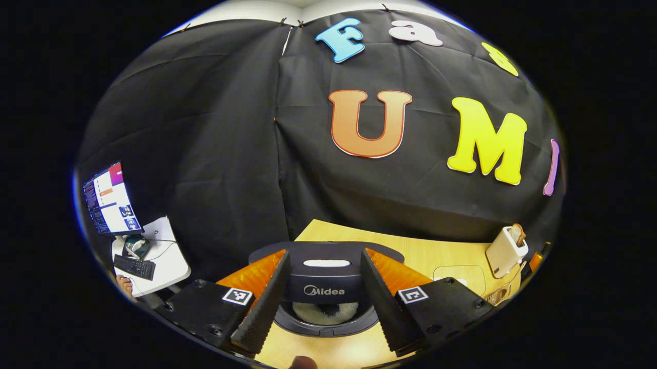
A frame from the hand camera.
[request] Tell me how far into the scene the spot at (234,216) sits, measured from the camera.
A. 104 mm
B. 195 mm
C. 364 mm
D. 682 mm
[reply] D
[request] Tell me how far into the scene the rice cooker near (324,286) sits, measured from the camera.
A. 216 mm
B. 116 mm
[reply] B
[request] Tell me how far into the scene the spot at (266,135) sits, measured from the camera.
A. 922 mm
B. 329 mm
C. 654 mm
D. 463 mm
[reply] C
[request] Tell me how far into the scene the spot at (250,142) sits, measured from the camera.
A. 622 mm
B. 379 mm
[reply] A
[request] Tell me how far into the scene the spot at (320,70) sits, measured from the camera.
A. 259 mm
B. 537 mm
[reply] B
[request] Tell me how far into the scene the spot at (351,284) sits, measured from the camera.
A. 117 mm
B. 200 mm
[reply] A
